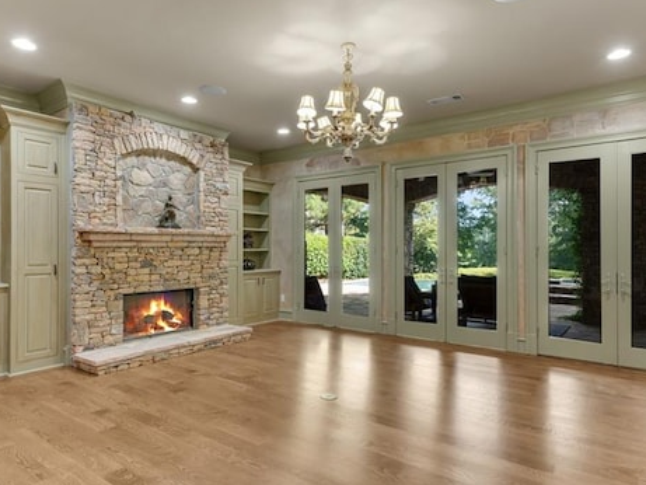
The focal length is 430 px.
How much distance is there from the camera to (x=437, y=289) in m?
6.09

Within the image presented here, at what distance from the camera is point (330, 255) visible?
723 cm

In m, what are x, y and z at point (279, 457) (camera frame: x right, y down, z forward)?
(-0.27, 1.35, 2.71)

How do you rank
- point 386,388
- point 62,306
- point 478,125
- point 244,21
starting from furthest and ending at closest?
point 478,125 > point 62,306 > point 386,388 > point 244,21

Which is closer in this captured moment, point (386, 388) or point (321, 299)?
point (386, 388)

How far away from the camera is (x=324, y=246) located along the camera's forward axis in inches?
289

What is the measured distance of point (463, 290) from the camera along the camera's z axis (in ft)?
19.4

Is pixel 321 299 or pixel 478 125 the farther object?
pixel 321 299

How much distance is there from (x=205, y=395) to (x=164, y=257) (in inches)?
96.9

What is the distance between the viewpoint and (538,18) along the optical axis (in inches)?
133

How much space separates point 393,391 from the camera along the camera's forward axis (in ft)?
12.9

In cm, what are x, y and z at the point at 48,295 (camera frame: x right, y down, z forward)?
(-304, 58, 474)

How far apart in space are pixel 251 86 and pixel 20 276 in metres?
3.19

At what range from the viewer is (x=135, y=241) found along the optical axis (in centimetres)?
528

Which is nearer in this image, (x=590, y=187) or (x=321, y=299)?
(x=590, y=187)

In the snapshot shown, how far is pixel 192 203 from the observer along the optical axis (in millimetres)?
6264

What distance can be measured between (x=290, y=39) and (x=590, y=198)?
380 cm

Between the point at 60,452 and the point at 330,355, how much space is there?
3.09m

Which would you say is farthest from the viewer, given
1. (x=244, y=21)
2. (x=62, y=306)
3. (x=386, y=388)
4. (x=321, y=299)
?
(x=321, y=299)

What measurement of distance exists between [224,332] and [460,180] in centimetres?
386

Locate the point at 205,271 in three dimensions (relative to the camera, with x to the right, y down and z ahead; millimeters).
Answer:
(-1716, 416, 6267)

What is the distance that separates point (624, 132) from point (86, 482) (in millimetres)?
5787

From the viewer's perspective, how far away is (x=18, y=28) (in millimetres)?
3483
